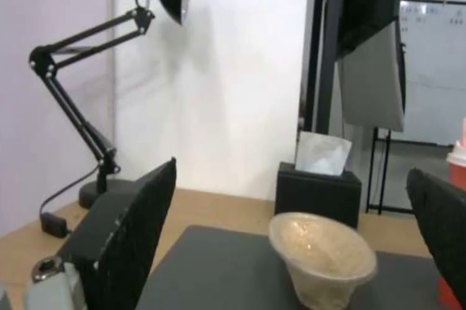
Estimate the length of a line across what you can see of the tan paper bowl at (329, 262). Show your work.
Real size: about 15.5 cm
Endpoints: (305, 214), (349, 300)
Apparent size = sqrt((349 - 305)^2 + (300 - 214)^2) = 97 px
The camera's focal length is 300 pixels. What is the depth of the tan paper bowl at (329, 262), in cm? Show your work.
Distance from the camera = focal length * real size / apparent size = 300 * 15.5 / 97 = 47.9 cm
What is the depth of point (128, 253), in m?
0.09
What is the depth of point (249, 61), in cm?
81.6
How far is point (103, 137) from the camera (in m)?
0.70
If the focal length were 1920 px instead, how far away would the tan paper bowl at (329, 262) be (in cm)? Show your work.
Distance from the camera = focal length * real size / apparent size = 1920 * 15.5 / 97 = 306.8 cm
